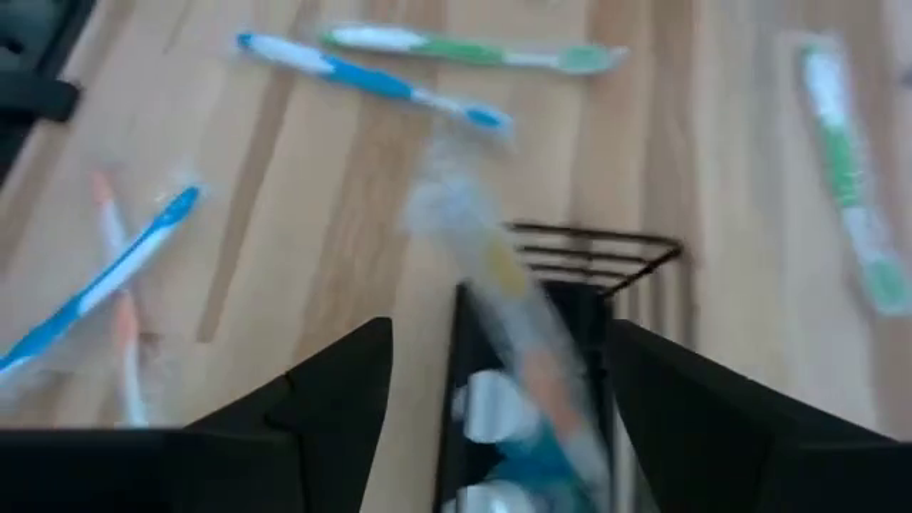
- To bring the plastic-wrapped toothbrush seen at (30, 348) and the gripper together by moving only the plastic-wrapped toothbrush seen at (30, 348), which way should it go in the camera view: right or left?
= right
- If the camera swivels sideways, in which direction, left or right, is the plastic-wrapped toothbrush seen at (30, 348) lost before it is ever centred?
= right
